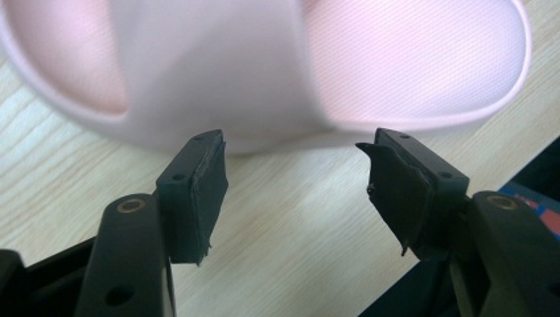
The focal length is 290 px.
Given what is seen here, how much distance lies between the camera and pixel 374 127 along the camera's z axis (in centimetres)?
16.8

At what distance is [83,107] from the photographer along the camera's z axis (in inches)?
6.05

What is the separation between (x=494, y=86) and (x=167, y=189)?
200mm

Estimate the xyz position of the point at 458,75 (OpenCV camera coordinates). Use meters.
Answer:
(0.110, -0.050, 0.174)

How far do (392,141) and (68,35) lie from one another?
0.169 m

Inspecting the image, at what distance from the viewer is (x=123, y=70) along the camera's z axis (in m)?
0.153

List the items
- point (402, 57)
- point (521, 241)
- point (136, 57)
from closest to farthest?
1. point (521, 241)
2. point (136, 57)
3. point (402, 57)

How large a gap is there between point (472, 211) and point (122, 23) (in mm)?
170

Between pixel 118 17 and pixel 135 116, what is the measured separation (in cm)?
5.0

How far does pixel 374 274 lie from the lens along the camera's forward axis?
18.0 cm

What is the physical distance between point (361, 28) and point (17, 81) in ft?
0.623

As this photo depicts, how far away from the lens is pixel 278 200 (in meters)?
0.169

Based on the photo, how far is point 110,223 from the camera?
6.7 centimetres

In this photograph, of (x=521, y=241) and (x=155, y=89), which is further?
(x=155, y=89)

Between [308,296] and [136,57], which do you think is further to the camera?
[308,296]

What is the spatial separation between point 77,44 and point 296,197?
146 mm

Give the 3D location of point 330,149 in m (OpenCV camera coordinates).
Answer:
(0.031, -0.005, 0.170)

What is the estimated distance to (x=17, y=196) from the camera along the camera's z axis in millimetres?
156

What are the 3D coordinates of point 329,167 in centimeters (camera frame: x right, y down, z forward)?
(3.0, 0.5, 17.1)

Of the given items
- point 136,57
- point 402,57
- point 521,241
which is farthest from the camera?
point 402,57

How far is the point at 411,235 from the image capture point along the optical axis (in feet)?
0.280

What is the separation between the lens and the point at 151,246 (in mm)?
61

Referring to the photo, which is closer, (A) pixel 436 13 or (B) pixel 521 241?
(B) pixel 521 241
